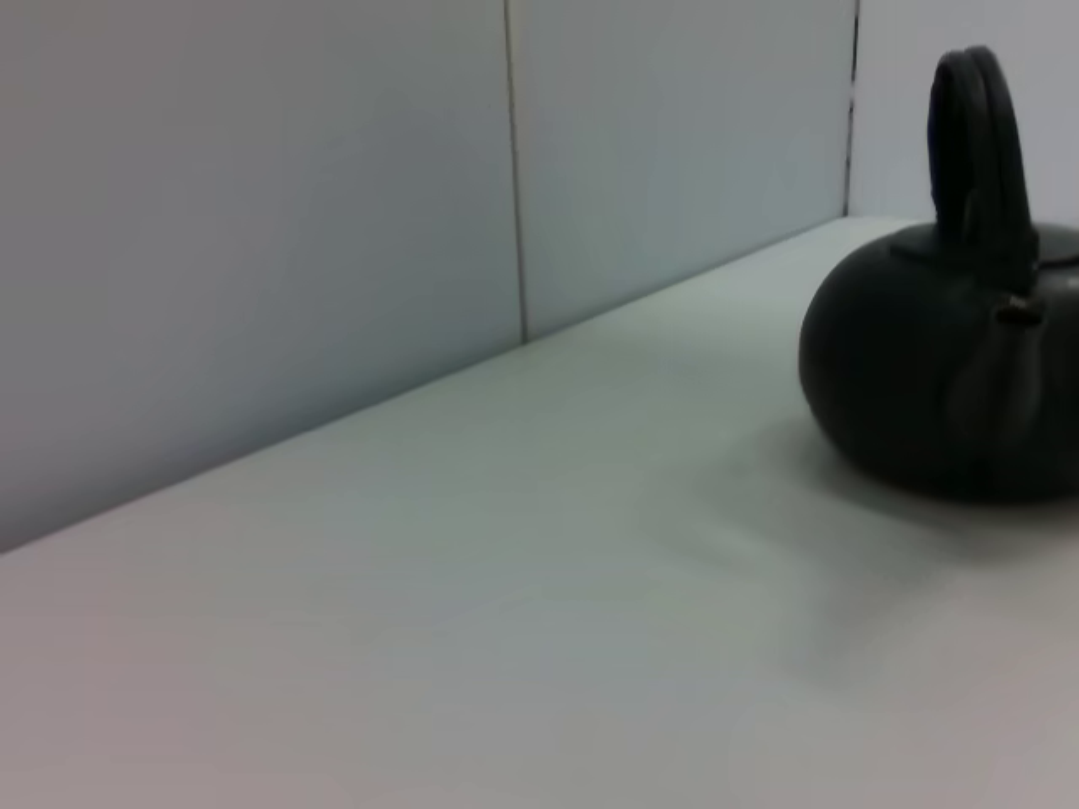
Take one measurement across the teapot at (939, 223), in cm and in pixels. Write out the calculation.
Real span ≈ 15.9 cm
Edge pixels: (939, 66), (939, 494)
Span in the image = 494 - 66 = 428 px
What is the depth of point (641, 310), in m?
0.642
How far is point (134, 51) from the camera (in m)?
0.393
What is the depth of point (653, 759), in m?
0.259
